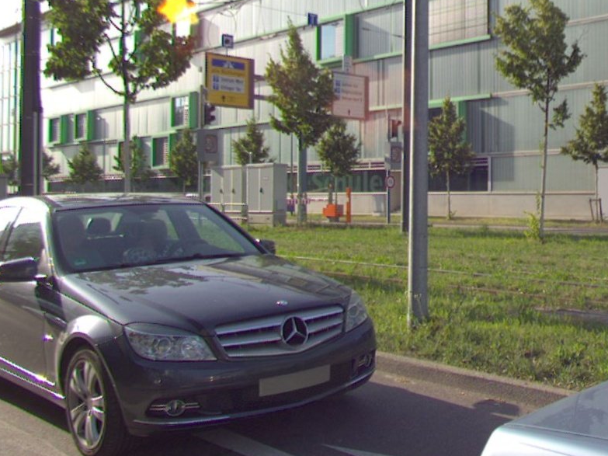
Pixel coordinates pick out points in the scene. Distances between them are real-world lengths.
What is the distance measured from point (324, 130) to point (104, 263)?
67.1 ft

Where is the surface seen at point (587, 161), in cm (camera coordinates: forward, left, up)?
(3518, -1346, 299)

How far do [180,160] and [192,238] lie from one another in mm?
60478

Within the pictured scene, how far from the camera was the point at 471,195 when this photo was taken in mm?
48128

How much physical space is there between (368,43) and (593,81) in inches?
768

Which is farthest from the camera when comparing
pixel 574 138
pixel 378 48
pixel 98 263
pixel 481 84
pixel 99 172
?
pixel 99 172

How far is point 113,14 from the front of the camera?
12.6 metres

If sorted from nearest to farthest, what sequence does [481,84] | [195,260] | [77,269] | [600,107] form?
[77,269] → [195,260] → [600,107] → [481,84]

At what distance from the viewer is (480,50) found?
47.1 metres

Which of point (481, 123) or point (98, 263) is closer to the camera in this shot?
point (98, 263)

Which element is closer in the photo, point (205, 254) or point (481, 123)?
point (205, 254)

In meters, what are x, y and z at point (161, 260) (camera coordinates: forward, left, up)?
(6.27, 1.04, -0.23)

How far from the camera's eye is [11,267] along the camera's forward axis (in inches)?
206

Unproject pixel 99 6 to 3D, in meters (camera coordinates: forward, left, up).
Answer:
(12.99, 3.16, 3.43)

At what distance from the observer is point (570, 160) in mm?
42105

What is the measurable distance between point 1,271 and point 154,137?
3055 inches

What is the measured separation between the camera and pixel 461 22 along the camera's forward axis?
48283 millimetres

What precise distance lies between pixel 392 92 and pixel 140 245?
48788mm

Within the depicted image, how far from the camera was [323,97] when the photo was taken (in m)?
26.3

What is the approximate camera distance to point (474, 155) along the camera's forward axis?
4256 cm

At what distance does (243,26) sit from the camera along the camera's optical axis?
69.0 metres

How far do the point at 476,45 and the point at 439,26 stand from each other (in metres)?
3.54

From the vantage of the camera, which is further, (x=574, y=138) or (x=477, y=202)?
(x=477, y=202)
